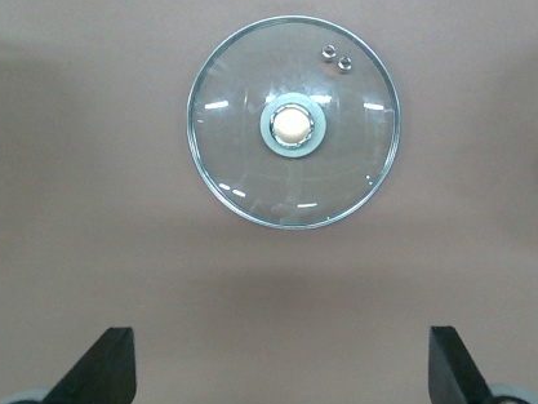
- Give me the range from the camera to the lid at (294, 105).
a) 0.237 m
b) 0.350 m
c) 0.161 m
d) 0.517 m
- d
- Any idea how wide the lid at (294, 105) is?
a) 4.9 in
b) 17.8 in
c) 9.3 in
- c
